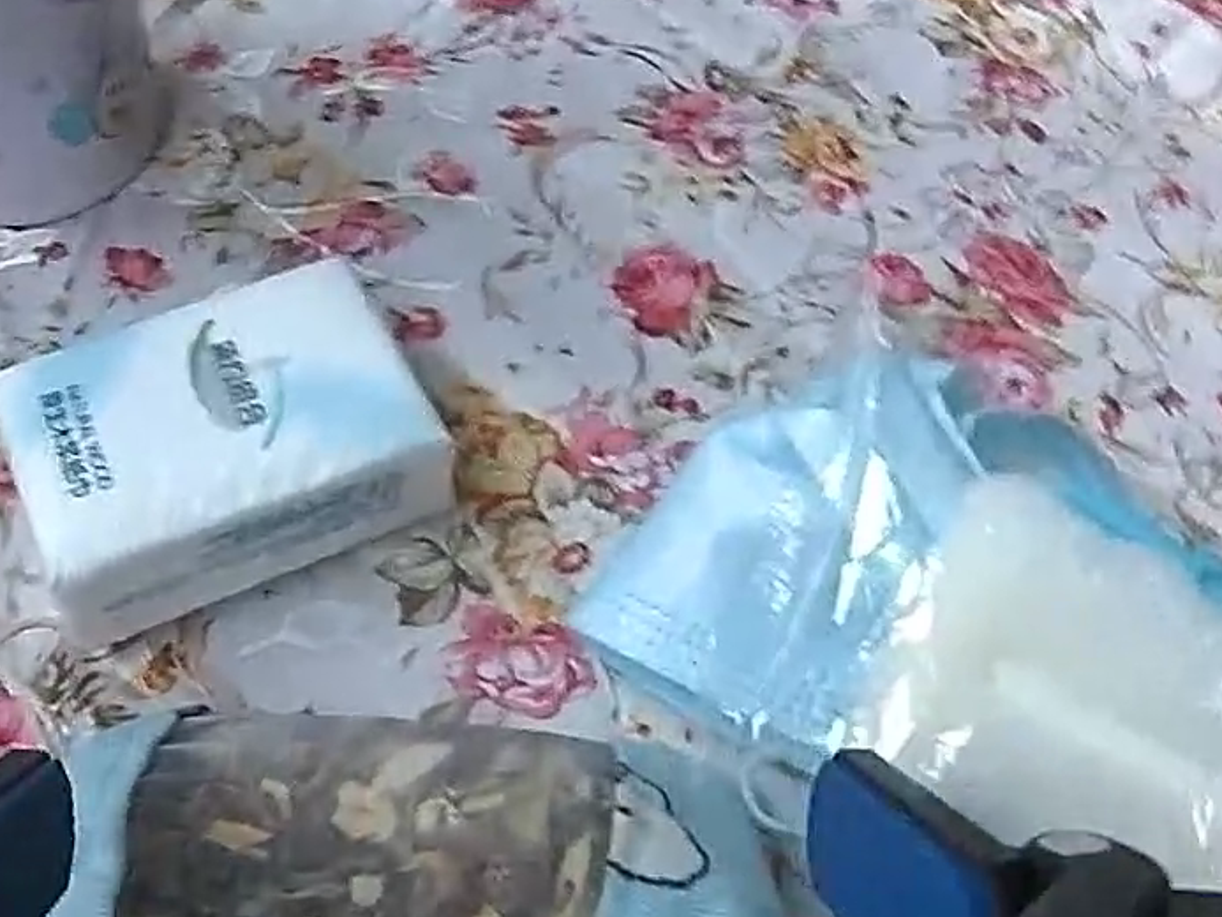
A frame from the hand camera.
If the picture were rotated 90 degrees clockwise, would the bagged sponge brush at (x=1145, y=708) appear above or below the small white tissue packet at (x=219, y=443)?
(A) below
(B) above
A
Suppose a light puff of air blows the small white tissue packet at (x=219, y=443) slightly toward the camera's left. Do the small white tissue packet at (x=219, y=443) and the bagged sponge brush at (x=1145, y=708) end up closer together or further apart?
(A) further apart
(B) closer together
A
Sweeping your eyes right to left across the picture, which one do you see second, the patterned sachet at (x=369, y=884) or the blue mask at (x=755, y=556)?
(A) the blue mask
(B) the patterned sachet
B
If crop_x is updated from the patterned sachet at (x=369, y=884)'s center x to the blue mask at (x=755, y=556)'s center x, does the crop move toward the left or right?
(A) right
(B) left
A
